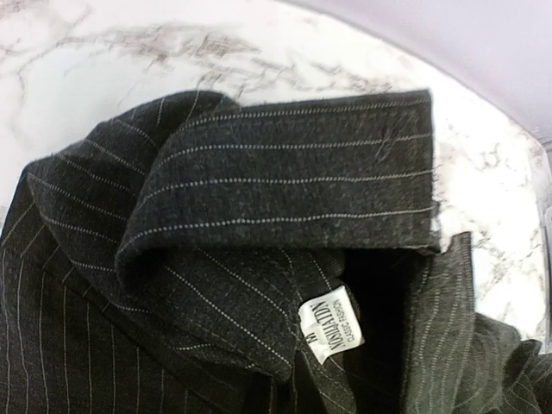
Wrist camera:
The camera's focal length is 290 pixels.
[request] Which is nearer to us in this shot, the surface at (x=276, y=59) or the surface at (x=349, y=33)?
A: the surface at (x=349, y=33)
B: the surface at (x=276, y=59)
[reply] B
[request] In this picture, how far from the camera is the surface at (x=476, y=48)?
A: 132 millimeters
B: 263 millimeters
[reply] B
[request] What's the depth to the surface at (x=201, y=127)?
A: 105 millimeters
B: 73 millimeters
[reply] B
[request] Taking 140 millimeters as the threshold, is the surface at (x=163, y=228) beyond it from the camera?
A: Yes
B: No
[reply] B
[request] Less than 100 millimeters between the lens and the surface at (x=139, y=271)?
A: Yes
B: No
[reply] A
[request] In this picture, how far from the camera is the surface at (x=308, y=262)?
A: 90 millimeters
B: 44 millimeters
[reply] A
